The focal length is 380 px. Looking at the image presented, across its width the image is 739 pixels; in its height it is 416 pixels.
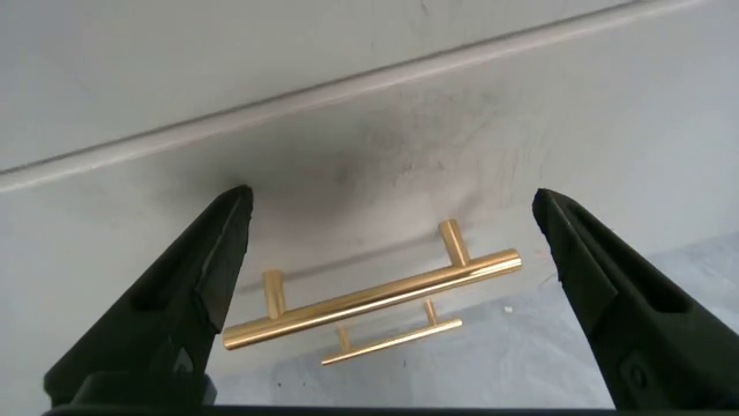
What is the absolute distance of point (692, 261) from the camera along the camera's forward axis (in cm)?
59.4

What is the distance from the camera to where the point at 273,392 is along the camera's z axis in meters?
0.566

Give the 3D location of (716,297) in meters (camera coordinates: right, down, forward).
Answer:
(0.534, 0.138, 0.569)

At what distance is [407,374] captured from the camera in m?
0.585

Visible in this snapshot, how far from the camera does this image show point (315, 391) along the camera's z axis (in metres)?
0.595

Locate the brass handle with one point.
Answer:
(372, 291)

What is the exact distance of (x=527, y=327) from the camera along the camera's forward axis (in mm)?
585

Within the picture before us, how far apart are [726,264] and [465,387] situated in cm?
45.5

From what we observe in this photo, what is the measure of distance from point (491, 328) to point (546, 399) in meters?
0.119

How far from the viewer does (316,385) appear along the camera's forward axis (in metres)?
0.598

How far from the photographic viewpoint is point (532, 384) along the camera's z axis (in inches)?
21.72

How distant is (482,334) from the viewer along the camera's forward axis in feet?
1.940

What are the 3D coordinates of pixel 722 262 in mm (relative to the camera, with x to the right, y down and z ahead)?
(561, 88, 588)
